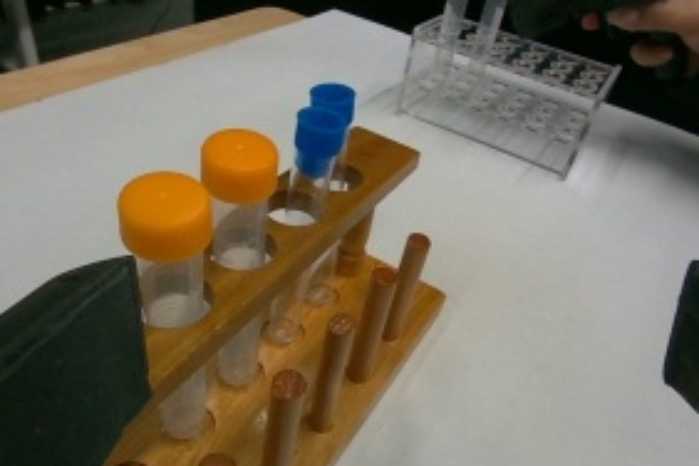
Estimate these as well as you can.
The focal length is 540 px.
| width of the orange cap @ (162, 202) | 2.0 cm |
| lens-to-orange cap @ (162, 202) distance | 12.2 cm |
